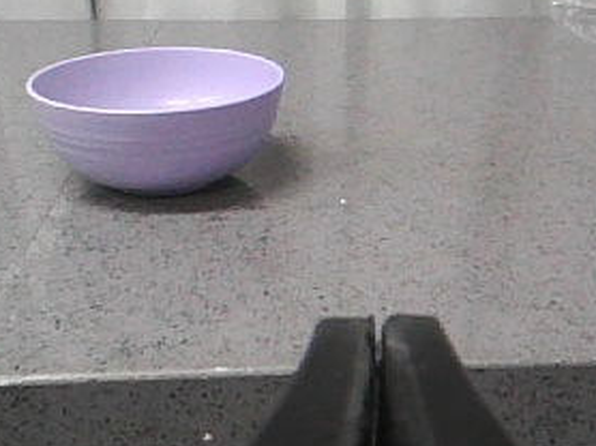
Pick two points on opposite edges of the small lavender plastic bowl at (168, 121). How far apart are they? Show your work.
True size ≈ 11.5 cm
Opposite edges: (41, 121), (273, 121)
Size in the image = 273 − 41 = 232 px
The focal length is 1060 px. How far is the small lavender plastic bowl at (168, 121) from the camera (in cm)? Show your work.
Distance = focal length × true size / size in the image = 1060 × 11.5 / 232 = 52.5 cm
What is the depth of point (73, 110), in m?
0.512
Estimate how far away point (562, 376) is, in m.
0.407
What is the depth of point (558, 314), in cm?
44.1
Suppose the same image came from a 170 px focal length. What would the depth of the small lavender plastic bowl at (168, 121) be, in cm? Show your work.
Distance = focal length × true size / size in the image = 170 × 11.5 / 232 = 8.4 cm
